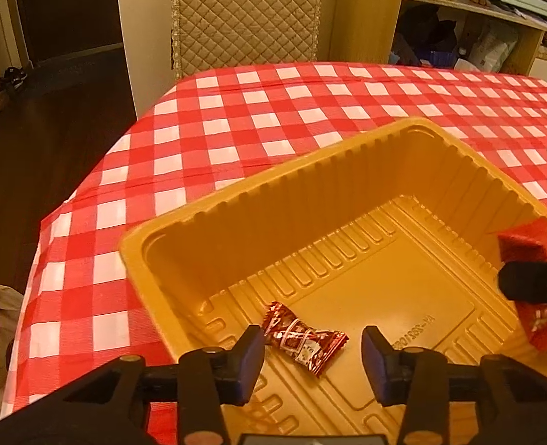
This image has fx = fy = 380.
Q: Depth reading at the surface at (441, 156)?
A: 0.299 metres
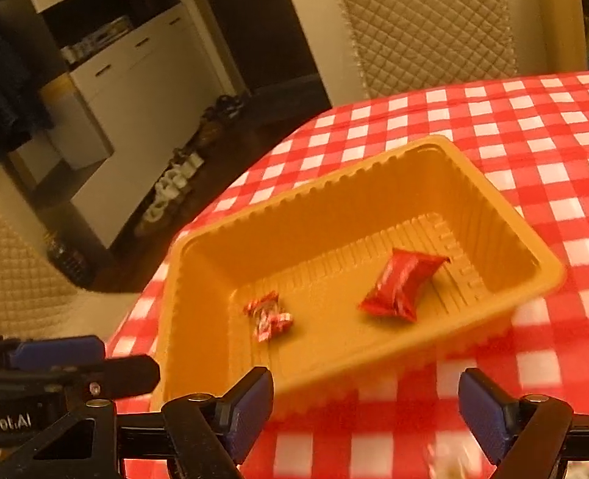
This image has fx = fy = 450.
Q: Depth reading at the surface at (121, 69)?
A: 2.295 metres
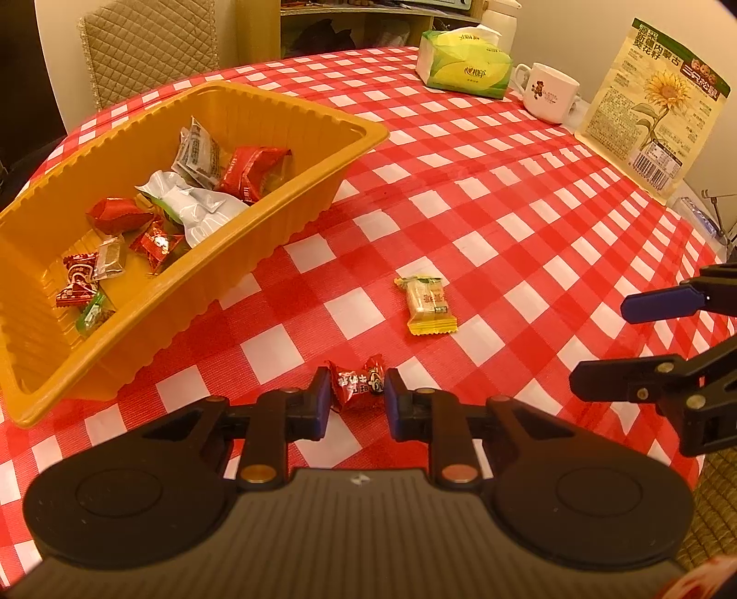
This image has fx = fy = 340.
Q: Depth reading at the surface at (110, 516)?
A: 0.038 metres
